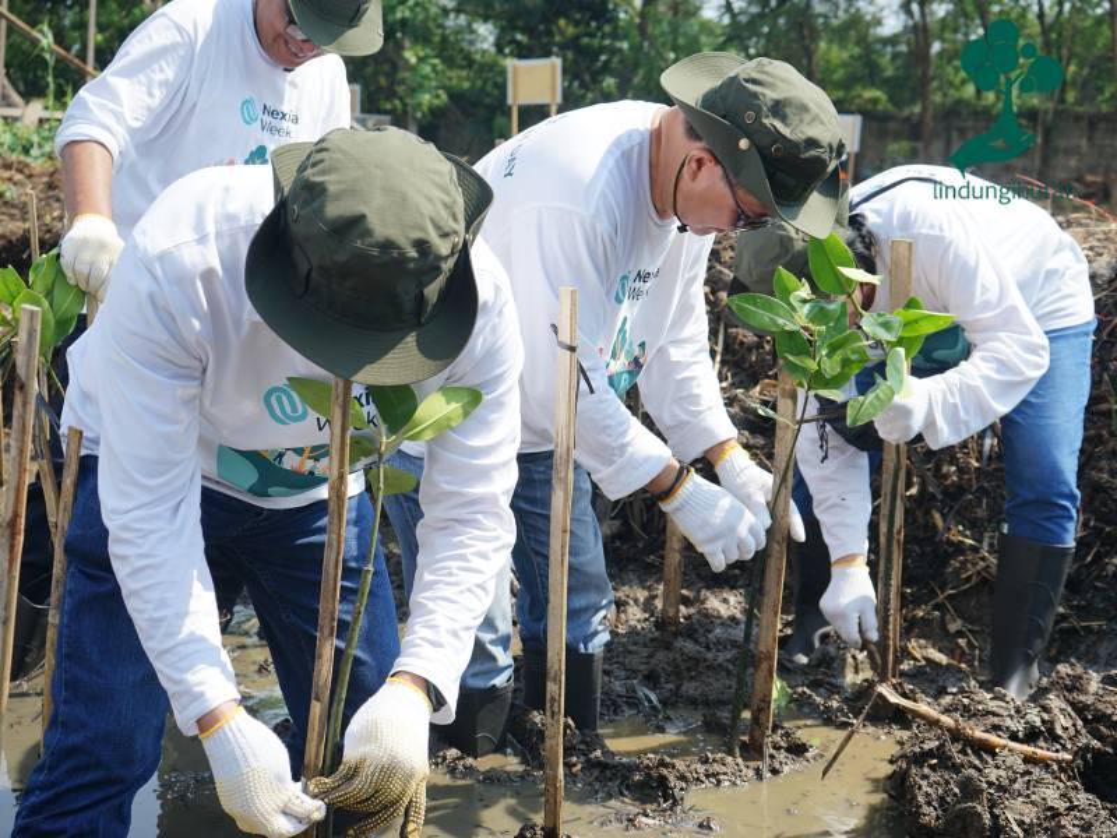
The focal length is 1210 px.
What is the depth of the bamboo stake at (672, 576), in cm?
377.5
